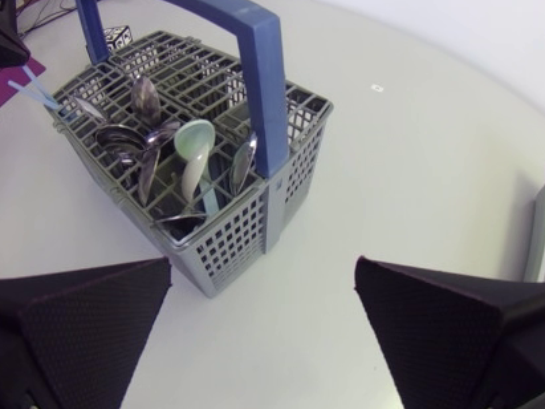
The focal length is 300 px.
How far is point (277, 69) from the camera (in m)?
0.120
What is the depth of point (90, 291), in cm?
5.9
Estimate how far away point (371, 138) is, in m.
0.356
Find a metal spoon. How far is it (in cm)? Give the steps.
Location: (244, 156)
Edges: (232, 192), (252, 132)
Apparent span = √((252 − 232)² + (192 − 132)²) = 63 px
Physical span ≈ 3.3 cm
Distance = focal length × physical span ÷ apparent span = 300 × 3.3 ÷ 63 = 15.7 cm
